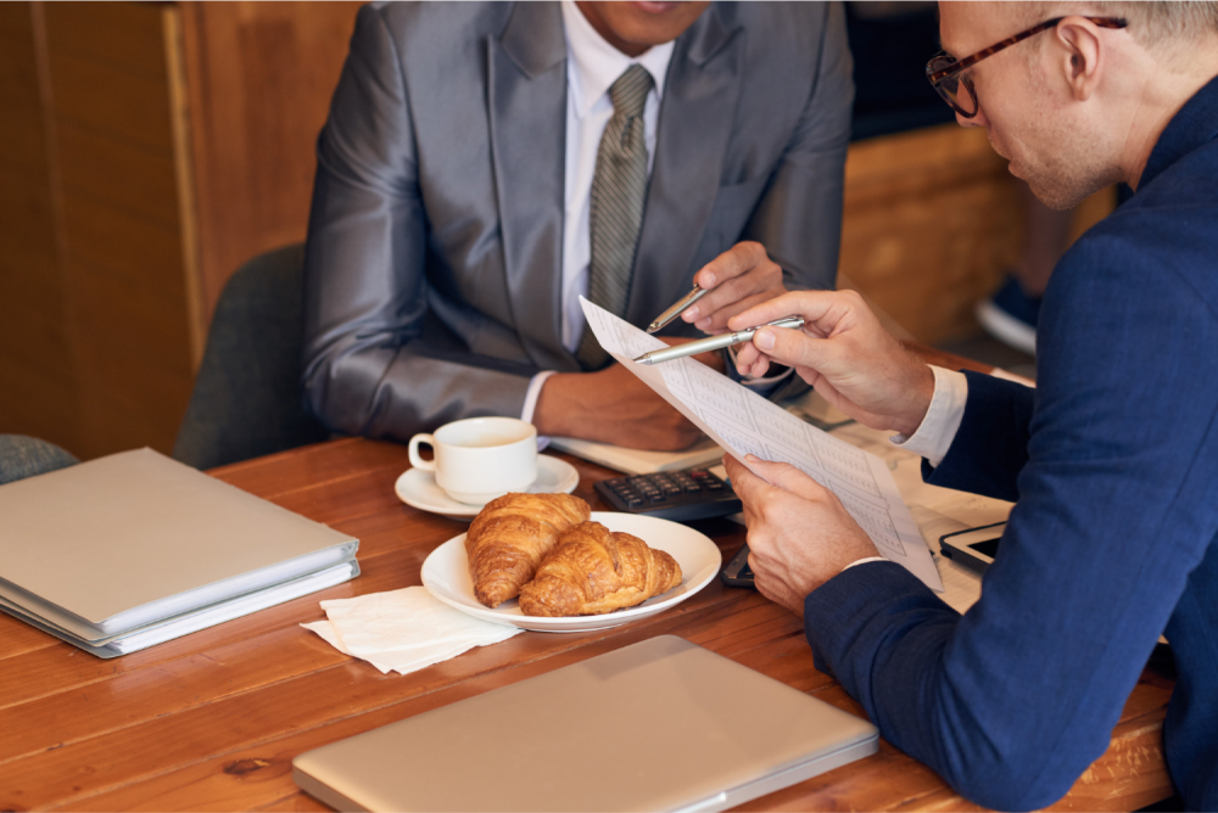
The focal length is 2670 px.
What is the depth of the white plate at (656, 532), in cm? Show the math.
Endpoints: (429, 592), (717, 547)
True size: about 19.6 cm
Size in the image = sqrt((717 - 429)^2 + (592 - 547)^2) = 291 px
Distance = focal length * true size / size in the image = 2670 * 19.6 / 291 = 179.8 cm
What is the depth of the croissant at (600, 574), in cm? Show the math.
Endpoints: (520, 588), (682, 578)
True size: about 10.6 cm
Size in the image = sqrt((682 - 520)^2 + (588 - 578)^2) = 162 px
Distance = focal length * true size / size in the image = 2670 * 10.6 / 162 = 174.7 cm
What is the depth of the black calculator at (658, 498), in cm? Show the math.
Endpoints: (600, 498), (734, 491)
True size: about 9.5 cm
Size in the image = sqrt((734 - 600)^2 + (498 - 491)^2) = 134 px
Distance = focal length * true size / size in the image = 2670 * 9.5 / 134 = 189.3 cm
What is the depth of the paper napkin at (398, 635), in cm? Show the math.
Endpoints: (302, 624), (522, 630)
True size: about 14.4 cm
Size in the image = sqrt((522 - 302)^2 + (630 - 624)^2) = 220 px
Distance = focal length * true size / size in the image = 2670 * 14.4 / 220 = 174.8 cm
